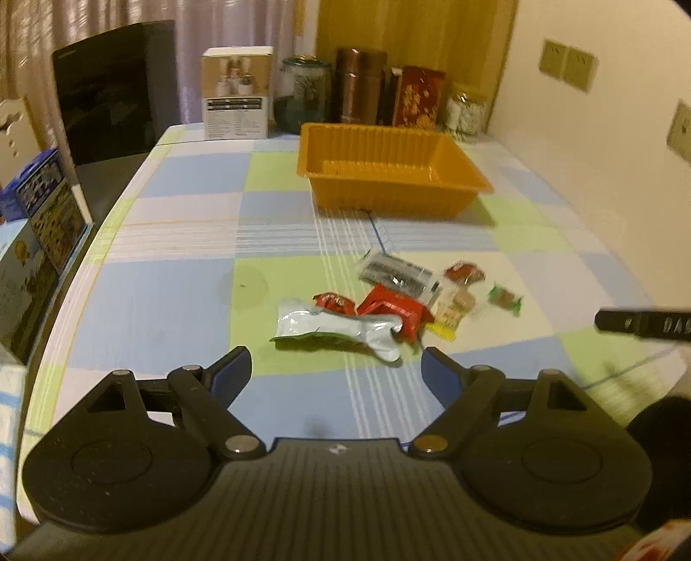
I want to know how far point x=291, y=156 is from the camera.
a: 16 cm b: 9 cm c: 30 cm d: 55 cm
d
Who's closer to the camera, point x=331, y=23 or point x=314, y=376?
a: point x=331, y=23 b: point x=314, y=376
b
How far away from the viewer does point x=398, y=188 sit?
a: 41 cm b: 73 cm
a
